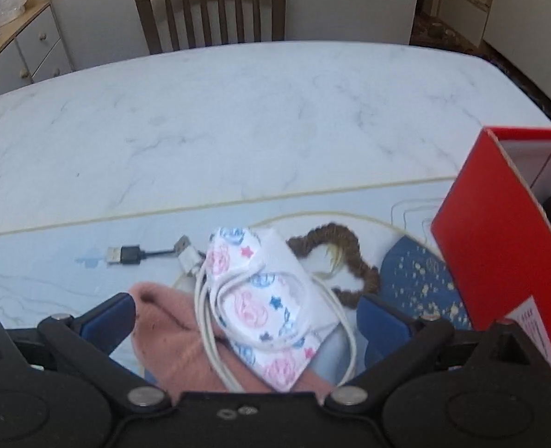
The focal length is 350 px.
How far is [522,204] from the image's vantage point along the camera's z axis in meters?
0.148

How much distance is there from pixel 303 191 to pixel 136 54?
3.230 feet

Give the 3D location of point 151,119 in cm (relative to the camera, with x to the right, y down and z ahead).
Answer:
(-13.0, -11.2, 34.0)

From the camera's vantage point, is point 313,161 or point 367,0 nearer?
point 313,161

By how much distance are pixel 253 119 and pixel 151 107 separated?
0.388 ft

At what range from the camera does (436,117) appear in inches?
13.72

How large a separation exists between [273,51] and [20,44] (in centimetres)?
67.5

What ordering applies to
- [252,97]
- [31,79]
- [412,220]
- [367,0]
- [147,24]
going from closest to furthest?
[412,220]
[252,97]
[31,79]
[147,24]
[367,0]

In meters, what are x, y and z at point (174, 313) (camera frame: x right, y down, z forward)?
(-0.052, 0.046, 0.170)

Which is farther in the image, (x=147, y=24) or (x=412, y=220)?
(x=147, y=24)

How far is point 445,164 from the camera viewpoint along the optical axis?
0.304 m

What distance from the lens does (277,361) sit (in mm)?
172

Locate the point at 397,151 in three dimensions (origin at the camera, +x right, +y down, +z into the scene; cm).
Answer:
(11.7, -6.8, 31.2)

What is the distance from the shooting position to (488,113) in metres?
0.363

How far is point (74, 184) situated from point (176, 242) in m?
0.131

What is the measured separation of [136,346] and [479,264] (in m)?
0.205

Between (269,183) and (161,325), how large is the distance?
0.521 feet

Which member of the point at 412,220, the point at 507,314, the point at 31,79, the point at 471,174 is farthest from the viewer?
the point at 31,79

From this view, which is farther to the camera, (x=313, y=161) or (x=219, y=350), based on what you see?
(x=313, y=161)

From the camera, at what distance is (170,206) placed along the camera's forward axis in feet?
0.886

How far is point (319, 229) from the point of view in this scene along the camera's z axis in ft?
0.809

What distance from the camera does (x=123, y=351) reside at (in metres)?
0.198

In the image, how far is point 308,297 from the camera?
20.7cm
